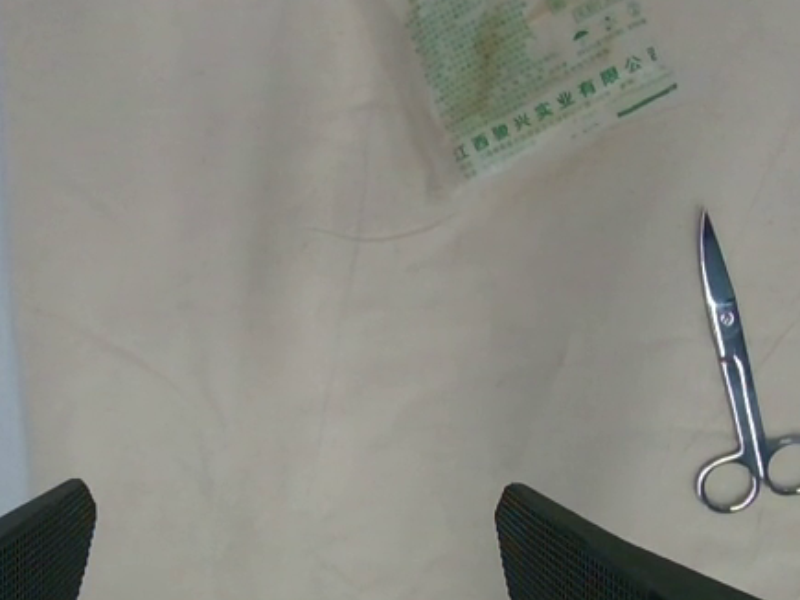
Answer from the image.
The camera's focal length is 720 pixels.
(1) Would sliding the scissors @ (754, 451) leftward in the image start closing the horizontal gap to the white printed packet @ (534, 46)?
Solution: Yes
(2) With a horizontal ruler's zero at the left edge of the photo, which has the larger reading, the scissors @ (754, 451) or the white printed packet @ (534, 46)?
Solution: The scissors
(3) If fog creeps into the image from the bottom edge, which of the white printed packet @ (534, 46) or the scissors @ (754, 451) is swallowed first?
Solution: The scissors
